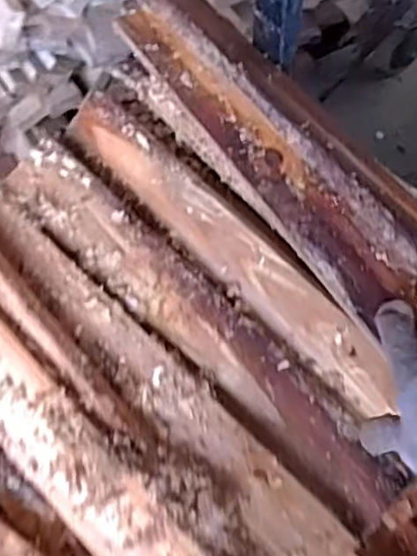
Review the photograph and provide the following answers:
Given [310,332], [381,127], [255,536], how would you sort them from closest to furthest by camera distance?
[255,536]
[310,332]
[381,127]

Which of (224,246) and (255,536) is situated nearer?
(255,536)

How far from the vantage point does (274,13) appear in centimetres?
63.5

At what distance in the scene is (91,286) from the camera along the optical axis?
653mm

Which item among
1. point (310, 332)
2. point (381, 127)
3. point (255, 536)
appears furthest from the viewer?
point (381, 127)

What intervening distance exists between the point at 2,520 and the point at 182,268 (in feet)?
0.91

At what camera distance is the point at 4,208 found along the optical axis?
2.276ft

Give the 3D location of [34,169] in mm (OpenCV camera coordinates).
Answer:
(-181, -113, 708)

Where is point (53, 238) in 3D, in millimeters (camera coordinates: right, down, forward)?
(-156, -40, 681)

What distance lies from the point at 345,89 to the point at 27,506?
47.52 inches

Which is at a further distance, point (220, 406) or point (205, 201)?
point (205, 201)

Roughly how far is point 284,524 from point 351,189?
296 millimetres

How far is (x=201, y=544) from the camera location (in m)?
0.54

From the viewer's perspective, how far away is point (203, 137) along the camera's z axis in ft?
2.13

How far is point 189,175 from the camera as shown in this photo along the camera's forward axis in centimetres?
67.3

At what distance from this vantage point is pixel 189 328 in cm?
63.2

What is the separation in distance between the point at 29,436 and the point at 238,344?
0.20 meters

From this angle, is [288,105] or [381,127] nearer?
[288,105]

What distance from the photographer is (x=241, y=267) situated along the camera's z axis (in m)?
0.64

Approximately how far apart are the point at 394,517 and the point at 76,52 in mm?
737

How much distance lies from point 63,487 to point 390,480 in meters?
0.28

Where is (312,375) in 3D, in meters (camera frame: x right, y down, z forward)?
(0.095, 0.090, 0.600)

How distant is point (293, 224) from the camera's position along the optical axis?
59.2 cm
